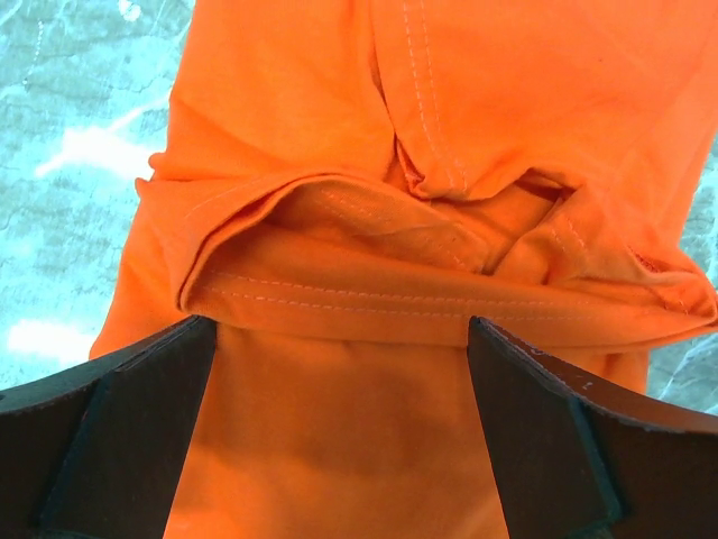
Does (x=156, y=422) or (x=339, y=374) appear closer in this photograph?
(x=156, y=422)

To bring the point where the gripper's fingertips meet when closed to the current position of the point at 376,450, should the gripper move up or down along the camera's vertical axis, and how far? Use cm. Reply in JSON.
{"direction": "down", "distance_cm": 5.2}

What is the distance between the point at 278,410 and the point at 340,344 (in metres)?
0.03

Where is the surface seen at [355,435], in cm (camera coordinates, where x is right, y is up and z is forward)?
(-0.1, -6.3, 16.9)

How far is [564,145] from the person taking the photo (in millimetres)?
168

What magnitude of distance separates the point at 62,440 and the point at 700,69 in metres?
0.23

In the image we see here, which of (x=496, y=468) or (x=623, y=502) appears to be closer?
(x=623, y=502)

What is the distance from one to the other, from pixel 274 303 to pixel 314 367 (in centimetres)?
2.9

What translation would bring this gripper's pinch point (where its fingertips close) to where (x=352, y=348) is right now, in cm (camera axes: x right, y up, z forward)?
(0.4, -1.1, 1.4)

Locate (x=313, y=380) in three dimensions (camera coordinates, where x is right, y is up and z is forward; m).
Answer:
(-0.016, -0.040, 0.163)

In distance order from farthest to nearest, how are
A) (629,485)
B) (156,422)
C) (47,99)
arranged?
(47,99) > (156,422) > (629,485)

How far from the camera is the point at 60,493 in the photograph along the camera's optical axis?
7.3 cm

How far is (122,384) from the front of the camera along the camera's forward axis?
0.09m

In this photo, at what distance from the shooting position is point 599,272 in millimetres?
157

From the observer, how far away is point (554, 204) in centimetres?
17.2

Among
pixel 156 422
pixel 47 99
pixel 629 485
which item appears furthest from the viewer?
pixel 47 99

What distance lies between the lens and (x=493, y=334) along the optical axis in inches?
4.89

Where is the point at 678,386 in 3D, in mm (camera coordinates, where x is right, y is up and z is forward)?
(154, -55, 208)

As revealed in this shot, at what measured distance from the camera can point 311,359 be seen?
161 millimetres

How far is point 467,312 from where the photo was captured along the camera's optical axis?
160mm

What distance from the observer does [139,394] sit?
99 mm

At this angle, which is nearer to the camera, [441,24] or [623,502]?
[623,502]

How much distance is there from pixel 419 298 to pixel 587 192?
0.07 m

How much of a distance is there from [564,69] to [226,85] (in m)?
0.12

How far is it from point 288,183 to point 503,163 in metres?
0.08

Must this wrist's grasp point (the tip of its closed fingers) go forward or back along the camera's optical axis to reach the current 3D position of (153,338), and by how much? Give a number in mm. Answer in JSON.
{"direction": "back", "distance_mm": 33}

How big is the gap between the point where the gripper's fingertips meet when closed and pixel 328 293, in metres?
0.01
